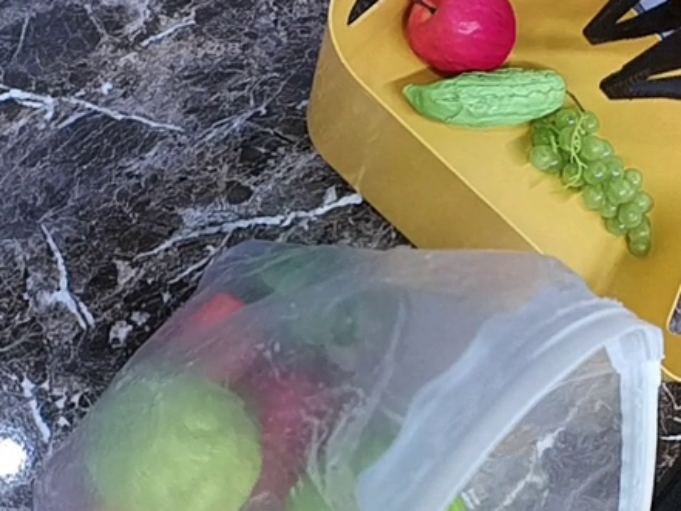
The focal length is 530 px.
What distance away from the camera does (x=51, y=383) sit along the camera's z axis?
10.68 inches

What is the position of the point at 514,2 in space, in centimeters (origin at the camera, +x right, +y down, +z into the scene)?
(13.0, -19.2, 35.4)

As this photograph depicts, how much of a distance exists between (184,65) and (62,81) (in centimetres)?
8.5

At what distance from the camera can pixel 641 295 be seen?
357mm

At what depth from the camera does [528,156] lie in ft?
1.263

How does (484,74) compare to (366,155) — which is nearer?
(366,155)

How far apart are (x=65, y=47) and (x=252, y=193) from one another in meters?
0.173

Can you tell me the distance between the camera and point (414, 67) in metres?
0.375

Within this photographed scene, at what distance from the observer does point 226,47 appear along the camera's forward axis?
0.346 meters

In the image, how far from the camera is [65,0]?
1.057 feet

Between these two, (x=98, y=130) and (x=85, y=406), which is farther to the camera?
(x=98, y=130)

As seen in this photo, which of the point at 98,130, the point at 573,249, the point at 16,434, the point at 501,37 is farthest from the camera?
the point at 573,249

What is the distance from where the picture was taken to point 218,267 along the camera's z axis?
0.306 m

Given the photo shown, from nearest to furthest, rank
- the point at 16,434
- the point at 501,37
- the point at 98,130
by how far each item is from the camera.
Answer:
the point at 16,434 → the point at 98,130 → the point at 501,37

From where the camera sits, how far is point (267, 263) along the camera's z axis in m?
0.292

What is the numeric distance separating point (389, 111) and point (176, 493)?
18.1 cm

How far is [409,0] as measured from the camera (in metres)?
0.357

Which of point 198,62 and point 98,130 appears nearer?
point 98,130

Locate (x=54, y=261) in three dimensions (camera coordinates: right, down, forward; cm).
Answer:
(-17.1, 0.3, 28.7)

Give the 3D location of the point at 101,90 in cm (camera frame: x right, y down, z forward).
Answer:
(-15.8, -11.0, 31.6)

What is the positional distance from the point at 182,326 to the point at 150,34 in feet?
0.676

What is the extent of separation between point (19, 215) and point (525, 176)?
0.352 metres

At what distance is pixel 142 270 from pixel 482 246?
19.3cm
